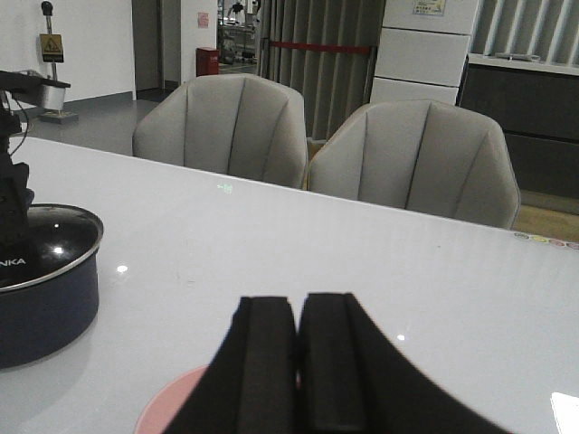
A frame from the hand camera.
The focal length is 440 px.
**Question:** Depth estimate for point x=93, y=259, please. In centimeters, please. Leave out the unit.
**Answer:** 44.9

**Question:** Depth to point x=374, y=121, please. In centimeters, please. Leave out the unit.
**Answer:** 108.5

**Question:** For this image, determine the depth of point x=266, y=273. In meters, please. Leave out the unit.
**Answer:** 0.600

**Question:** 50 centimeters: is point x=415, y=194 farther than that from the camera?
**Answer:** Yes

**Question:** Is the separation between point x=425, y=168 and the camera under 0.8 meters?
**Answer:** No

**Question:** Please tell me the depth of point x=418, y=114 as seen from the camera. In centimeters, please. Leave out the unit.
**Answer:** 108.0

